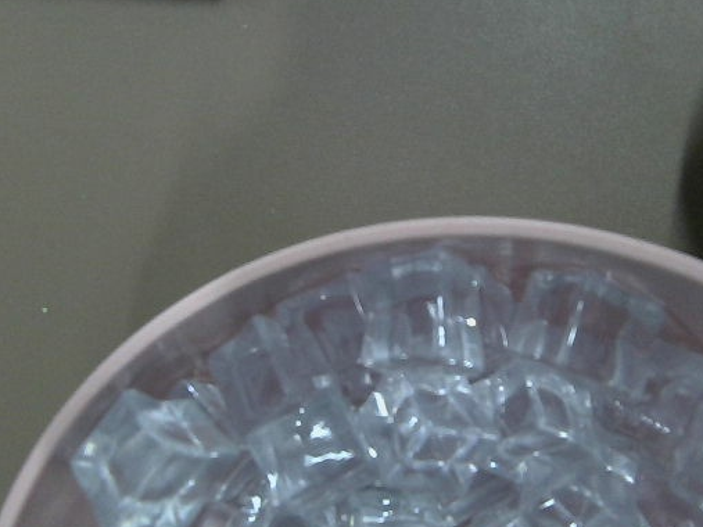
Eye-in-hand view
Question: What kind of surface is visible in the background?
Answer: It is a plain, smooth grey-brown surface.

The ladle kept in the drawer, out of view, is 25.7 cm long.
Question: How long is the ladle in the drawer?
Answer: The ladle is 25.7 cm long.

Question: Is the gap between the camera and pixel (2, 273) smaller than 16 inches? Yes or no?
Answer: yes

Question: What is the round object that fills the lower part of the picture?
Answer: It looks like a pale pink bowl or similar round container.

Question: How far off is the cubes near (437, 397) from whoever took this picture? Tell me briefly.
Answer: From the viewpoint of this photo, the cubes near (437, 397) is 6 inches away.

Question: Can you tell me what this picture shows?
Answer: It shows a close view of a pale pink round container filled with clear, ice-like cubes on a plain grey-brown surface.

